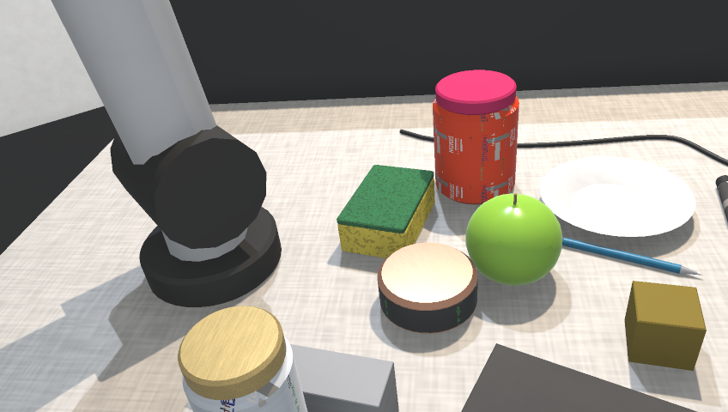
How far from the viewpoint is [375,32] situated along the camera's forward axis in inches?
33.16

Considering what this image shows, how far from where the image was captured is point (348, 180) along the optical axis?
27.47 inches

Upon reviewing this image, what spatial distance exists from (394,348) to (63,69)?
10.537ft

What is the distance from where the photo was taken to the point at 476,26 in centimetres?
82.0

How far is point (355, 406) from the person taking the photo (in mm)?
377

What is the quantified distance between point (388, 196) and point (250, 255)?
148mm

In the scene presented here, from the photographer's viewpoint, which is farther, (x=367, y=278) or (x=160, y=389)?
(x=367, y=278)

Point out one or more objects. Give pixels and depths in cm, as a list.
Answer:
- can (427, 287): 48.1 cm
- jar (476, 136): 57.7 cm

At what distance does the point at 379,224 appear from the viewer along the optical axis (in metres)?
0.551

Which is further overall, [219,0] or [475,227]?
[219,0]

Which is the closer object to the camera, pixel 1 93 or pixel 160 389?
pixel 160 389

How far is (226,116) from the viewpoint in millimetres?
884

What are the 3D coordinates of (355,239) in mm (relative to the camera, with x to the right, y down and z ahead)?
(-8, 32, 570)

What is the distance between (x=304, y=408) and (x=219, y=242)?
0.685 feet

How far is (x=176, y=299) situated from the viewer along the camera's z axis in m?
0.536

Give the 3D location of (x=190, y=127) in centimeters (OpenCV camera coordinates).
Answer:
(-14.1, -6.4, 47.6)

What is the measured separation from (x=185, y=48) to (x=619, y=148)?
50.3cm

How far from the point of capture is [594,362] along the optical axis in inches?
17.57
